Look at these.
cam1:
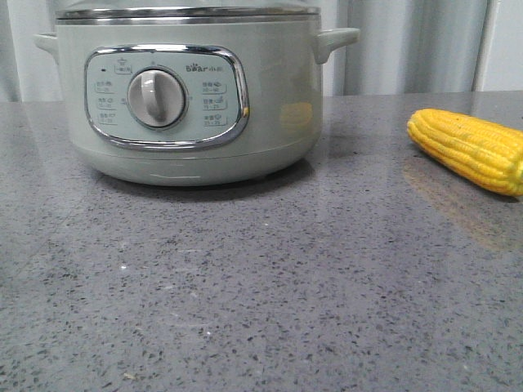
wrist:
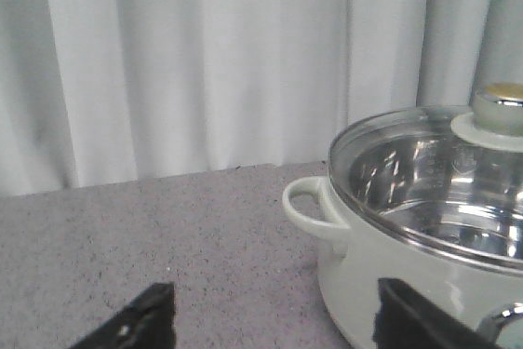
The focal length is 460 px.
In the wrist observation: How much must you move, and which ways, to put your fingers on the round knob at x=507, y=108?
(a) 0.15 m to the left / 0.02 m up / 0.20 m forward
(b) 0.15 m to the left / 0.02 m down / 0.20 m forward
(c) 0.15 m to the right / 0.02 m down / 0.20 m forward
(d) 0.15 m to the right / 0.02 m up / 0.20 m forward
d
